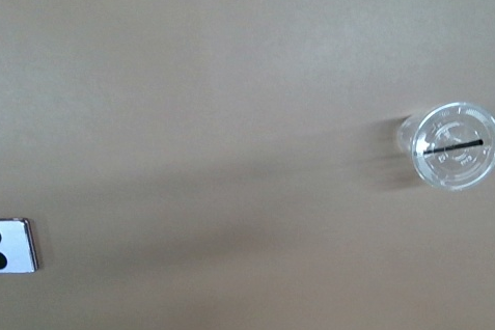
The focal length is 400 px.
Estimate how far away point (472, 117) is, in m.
0.434
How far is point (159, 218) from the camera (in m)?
0.613
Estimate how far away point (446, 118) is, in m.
0.438
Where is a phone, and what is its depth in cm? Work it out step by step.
Position in the image: (5, 238)
Endpoints: (2, 219), (12, 272)
Span in the image = sqrt((12 - 2)**2 + (272 - 219)**2) = 54 px
Real span ~ 8.6 cm
Depth = focal length * real span / span in the image = 400 * 8.6 / 54 = 63.7 cm
